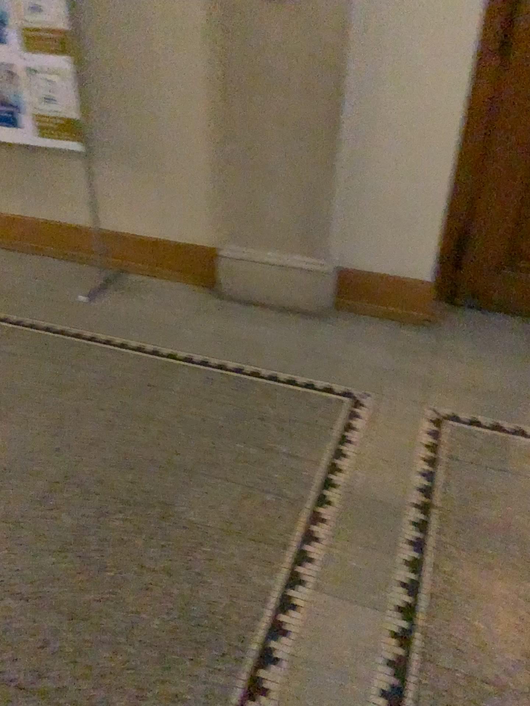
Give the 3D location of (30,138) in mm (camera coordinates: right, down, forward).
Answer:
(-1198, -1065, 2996)

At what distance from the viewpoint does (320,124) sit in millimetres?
2611

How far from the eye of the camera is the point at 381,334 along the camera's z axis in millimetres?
2900

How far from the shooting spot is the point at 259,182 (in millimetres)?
2850

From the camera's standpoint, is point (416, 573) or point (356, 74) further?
point (356, 74)

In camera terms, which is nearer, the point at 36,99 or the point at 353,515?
the point at 353,515

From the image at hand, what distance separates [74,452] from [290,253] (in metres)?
1.47

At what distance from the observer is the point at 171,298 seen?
10.5ft

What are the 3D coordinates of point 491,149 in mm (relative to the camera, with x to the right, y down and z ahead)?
(1077, -931, 2766)

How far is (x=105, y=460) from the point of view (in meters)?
2.05

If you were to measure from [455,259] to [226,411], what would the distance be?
1.56 metres

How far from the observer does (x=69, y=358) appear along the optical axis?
8.63 ft

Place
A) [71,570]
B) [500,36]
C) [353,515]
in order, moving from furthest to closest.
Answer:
[500,36], [353,515], [71,570]

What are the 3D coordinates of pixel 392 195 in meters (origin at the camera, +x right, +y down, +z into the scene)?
(0.61, -0.71, 2.78)

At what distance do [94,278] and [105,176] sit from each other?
578 mm

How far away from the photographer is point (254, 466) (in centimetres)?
205

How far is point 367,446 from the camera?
215cm

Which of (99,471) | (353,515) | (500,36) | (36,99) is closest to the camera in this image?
(353,515)

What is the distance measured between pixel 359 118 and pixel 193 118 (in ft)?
2.76

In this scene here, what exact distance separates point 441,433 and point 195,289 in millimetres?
1641

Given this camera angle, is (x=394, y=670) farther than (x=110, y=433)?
No

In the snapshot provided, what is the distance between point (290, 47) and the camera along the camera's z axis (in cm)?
251

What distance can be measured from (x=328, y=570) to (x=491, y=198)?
6.72 ft
